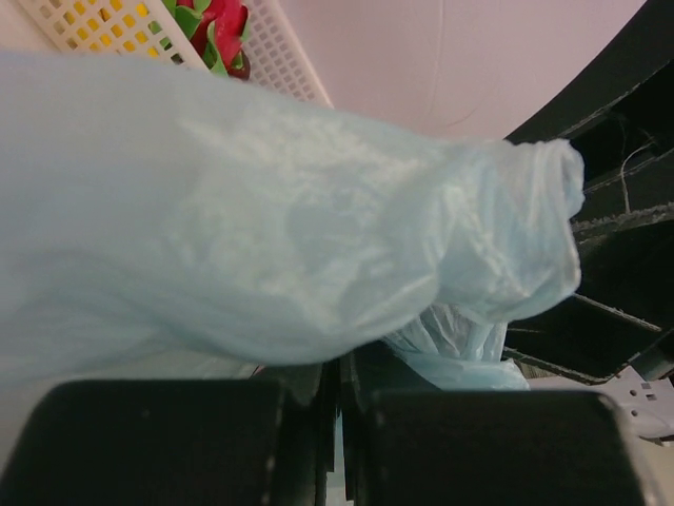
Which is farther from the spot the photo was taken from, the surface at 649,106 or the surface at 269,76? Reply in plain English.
It's the surface at 269,76.
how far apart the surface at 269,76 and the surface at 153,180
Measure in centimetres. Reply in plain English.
Approximately 46.3 centimeters.
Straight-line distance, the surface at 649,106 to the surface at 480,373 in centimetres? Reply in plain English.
approx 8.3 centimeters
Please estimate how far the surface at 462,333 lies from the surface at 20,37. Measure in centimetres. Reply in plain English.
I'd say 33.8 centimeters.
